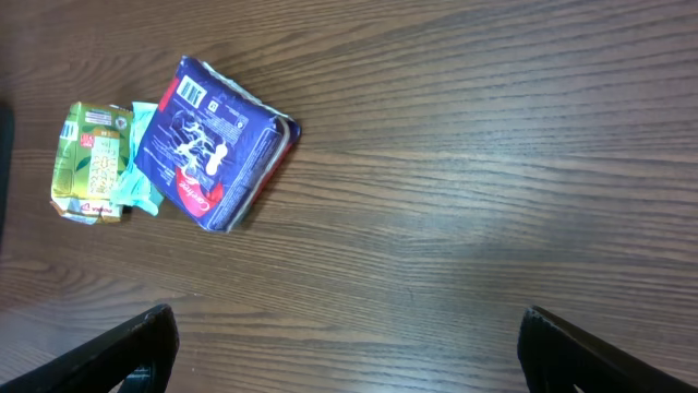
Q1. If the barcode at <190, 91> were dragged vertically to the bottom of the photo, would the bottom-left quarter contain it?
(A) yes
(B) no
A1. A

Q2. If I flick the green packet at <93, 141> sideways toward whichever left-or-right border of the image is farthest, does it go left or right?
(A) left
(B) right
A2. B

